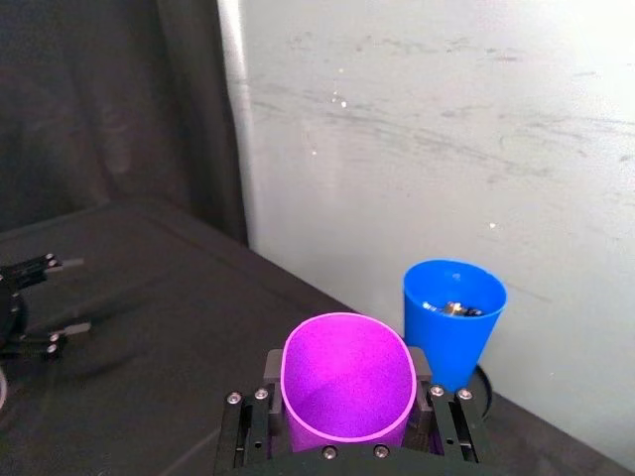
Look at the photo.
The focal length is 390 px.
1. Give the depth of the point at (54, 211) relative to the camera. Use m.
roughly 0.732 m
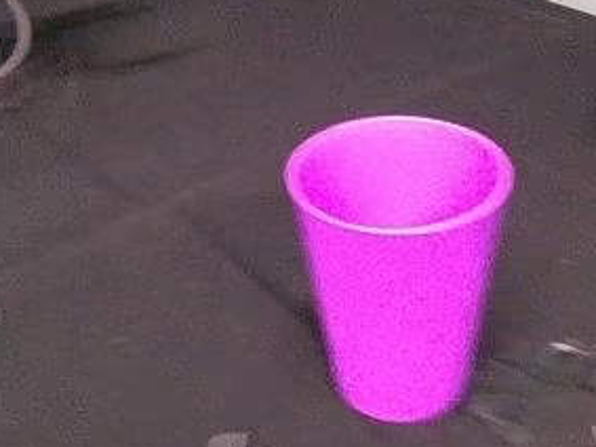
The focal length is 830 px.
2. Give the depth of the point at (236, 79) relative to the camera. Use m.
roughly 0.489 m
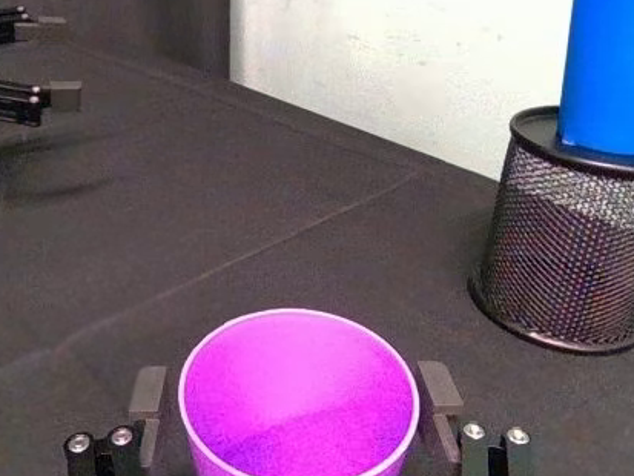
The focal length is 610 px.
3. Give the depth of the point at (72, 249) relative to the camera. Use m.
roughly 0.357 m
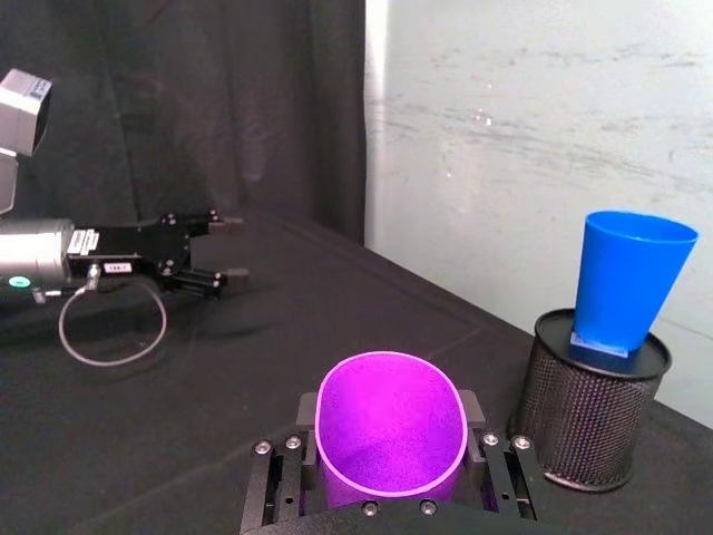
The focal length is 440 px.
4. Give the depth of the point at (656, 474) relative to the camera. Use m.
roughly 0.312 m
